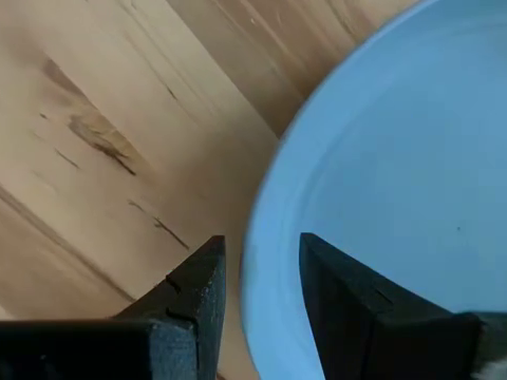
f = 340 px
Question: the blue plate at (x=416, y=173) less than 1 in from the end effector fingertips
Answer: no

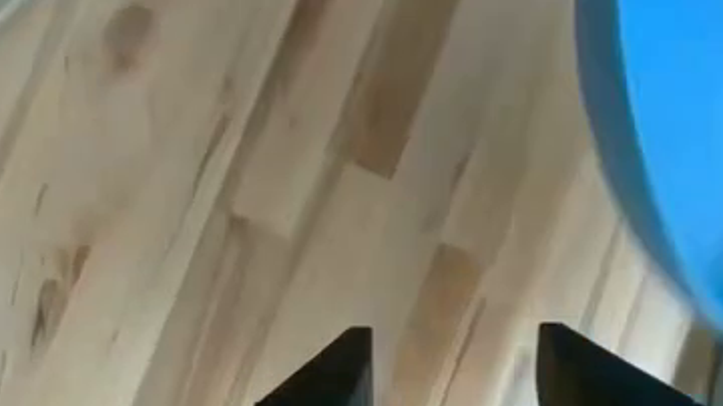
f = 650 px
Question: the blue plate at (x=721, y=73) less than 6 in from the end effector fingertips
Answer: no

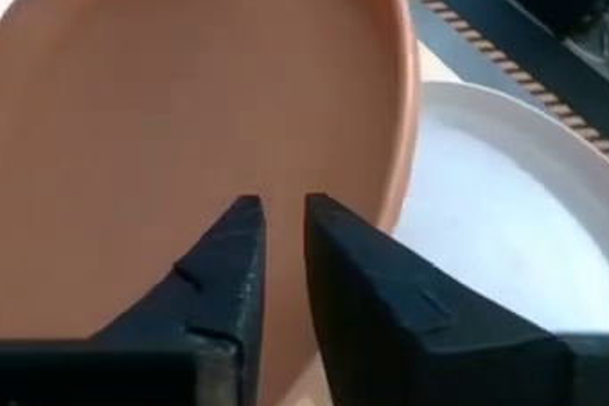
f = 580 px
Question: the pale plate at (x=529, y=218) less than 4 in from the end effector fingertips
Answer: no

